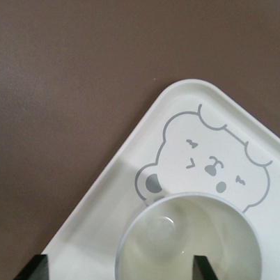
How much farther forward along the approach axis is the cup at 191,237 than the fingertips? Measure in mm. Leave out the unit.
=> 36
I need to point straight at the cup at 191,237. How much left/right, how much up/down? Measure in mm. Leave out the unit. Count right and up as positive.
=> 50, 9
